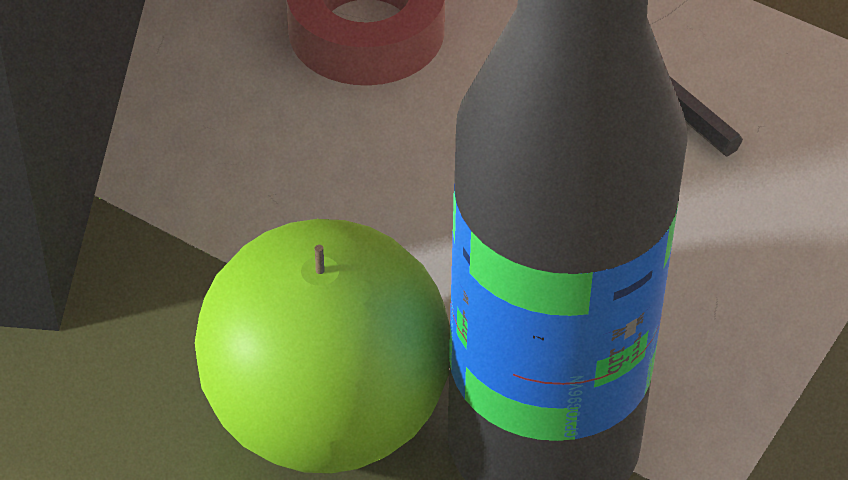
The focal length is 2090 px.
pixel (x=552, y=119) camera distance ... 51.0 cm
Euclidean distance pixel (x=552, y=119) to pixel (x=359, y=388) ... 11.8 cm
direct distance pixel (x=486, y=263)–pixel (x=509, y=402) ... 5.5 cm
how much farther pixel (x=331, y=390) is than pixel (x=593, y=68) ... 8.7 cm
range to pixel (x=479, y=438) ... 61.2 cm
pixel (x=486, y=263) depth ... 55.1 cm
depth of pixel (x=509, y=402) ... 58.9 cm
